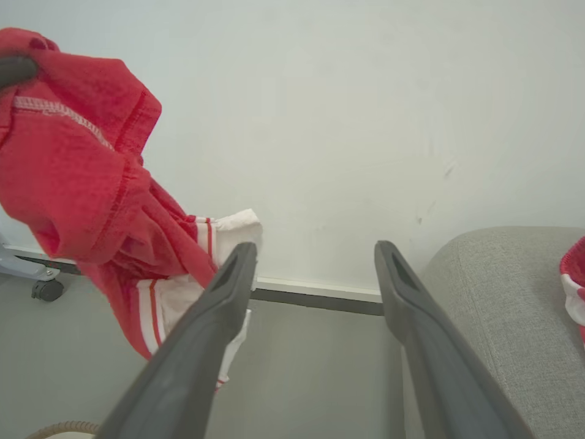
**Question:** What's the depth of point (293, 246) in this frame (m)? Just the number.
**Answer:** 0.632

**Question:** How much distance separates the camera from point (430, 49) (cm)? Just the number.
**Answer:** 40.7

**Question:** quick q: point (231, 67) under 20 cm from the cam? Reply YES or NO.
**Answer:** NO.

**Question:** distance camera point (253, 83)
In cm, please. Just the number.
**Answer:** 50.3

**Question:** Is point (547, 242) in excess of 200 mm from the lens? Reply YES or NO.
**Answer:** YES.

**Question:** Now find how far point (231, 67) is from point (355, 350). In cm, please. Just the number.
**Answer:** 57.3

